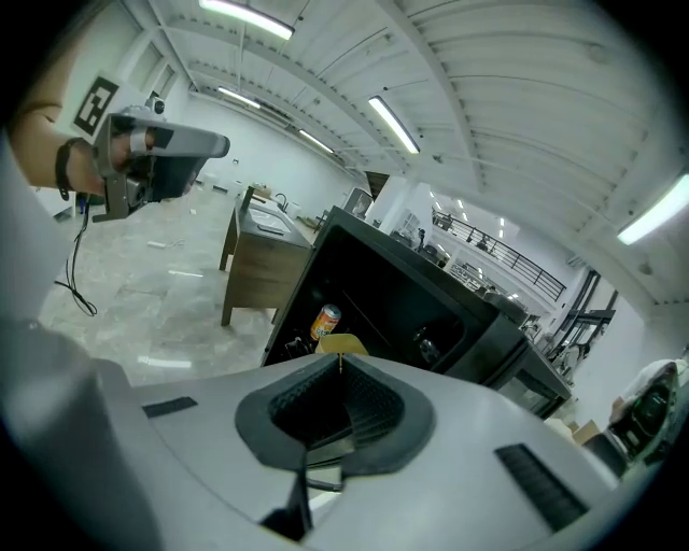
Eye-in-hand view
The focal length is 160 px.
Seen from the camera, of point (214, 203) and the container at (342, 345) the further one is point (214, 203).
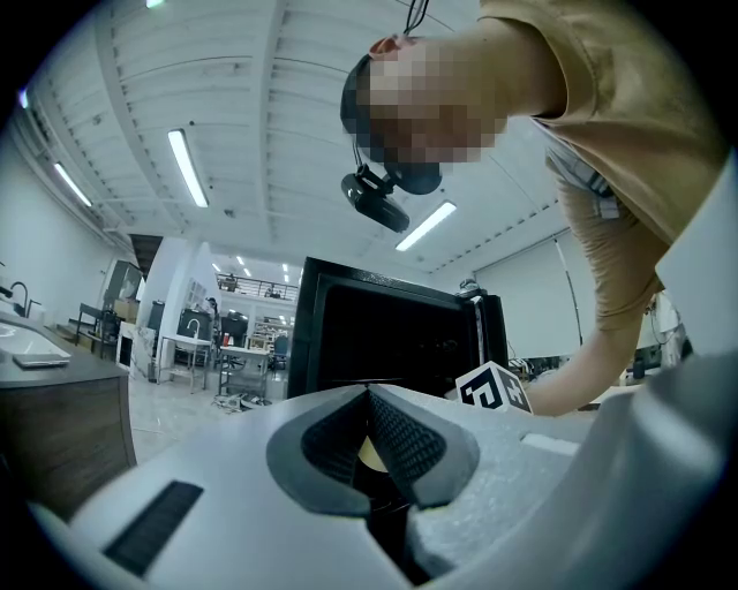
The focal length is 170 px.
Seen from the camera, of point (225, 354) and point (273, 210) the further one is point (273, 210).
